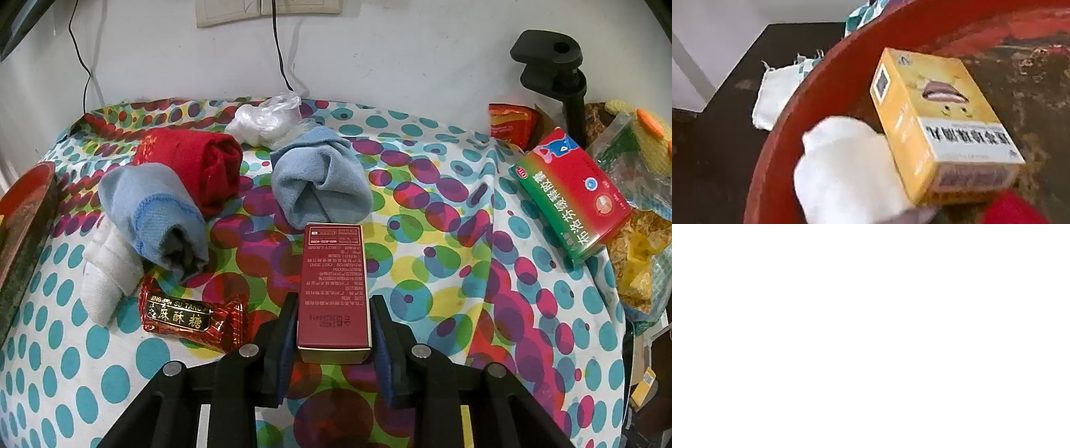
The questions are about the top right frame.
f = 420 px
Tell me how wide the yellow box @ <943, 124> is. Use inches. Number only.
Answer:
2.2
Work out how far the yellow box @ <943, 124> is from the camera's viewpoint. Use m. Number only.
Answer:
0.192
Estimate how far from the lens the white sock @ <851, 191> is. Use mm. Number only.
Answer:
181
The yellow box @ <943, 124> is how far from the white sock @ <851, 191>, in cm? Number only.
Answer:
5.2
